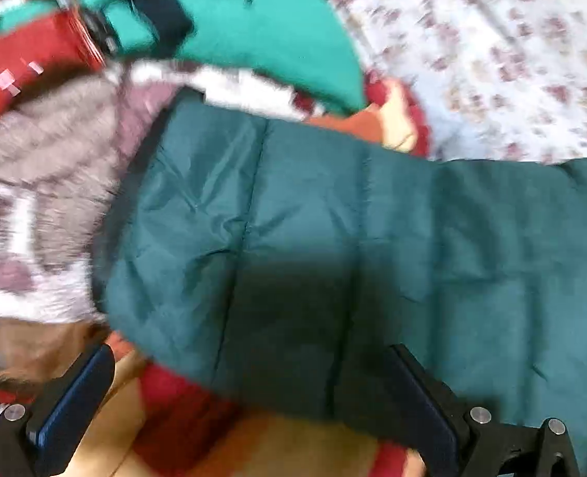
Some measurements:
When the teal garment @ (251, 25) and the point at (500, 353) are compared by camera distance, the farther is the teal garment @ (251, 25).
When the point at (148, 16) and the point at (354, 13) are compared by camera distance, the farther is the point at (354, 13).
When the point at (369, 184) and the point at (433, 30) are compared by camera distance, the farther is the point at (433, 30).
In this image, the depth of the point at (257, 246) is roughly 0.119 m.
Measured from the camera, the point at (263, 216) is 0.122 m away.
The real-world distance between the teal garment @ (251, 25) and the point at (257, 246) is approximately 0.166 m.
